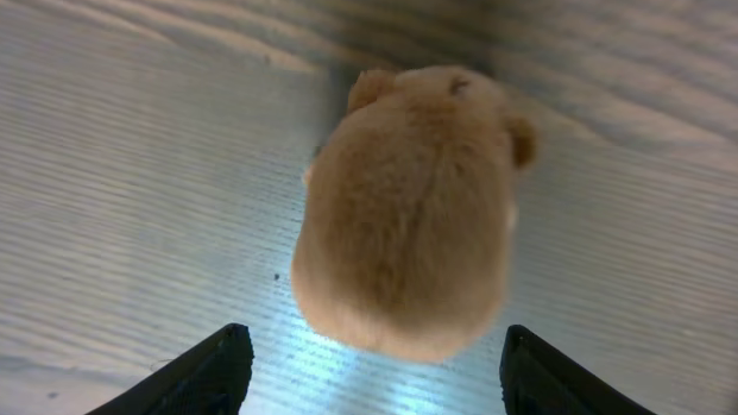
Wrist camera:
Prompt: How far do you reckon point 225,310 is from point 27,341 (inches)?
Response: About 4.8 inches.

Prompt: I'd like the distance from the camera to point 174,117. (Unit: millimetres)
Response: About 192 millimetres.

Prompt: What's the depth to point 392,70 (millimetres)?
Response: About 181 millimetres.

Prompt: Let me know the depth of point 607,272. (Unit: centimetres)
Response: About 19.3 centimetres.

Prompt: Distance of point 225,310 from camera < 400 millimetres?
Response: Yes.

